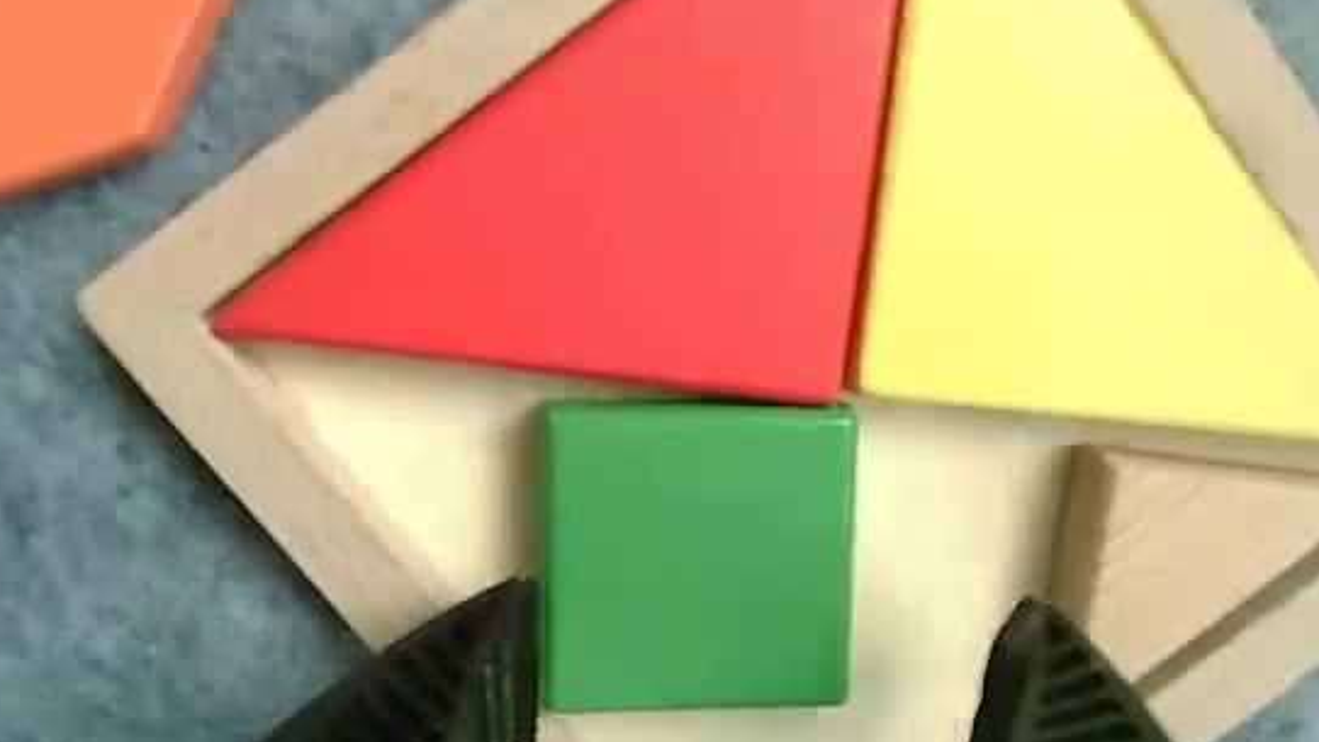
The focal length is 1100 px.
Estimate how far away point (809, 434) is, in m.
0.129
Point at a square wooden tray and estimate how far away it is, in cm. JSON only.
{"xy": [174, 327], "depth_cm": 12.3}
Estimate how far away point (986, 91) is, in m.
0.127
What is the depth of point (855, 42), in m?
0.124
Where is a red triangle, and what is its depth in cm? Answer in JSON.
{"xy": [633, 164], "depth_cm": 12.4}
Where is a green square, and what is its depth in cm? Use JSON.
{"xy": [699, 551], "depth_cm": 13.0}
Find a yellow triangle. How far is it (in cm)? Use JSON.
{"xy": [1086, 190], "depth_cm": 12.9}
